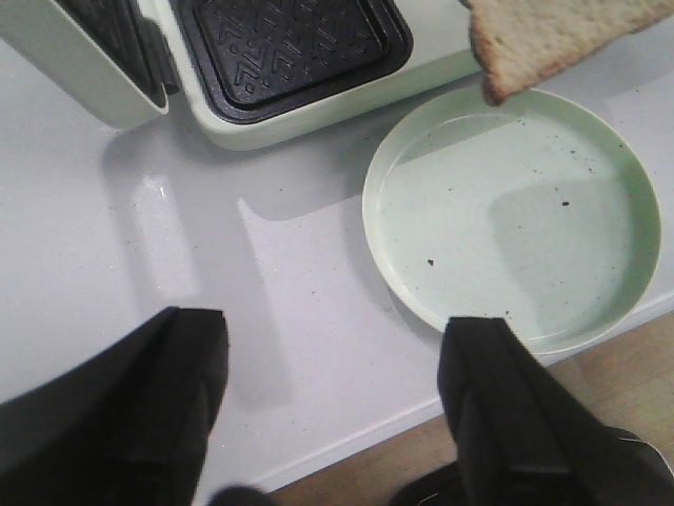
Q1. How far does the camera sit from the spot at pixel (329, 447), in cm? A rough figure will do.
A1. about 30cm

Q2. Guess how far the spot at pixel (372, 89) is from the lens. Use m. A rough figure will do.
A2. about 0.33m

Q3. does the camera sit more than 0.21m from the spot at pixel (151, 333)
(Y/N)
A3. N

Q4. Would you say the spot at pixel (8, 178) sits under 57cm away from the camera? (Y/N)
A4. Y

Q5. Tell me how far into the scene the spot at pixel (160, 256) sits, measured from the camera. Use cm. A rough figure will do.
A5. about 35cm

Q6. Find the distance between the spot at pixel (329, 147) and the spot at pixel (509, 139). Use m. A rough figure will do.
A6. about 0.13m

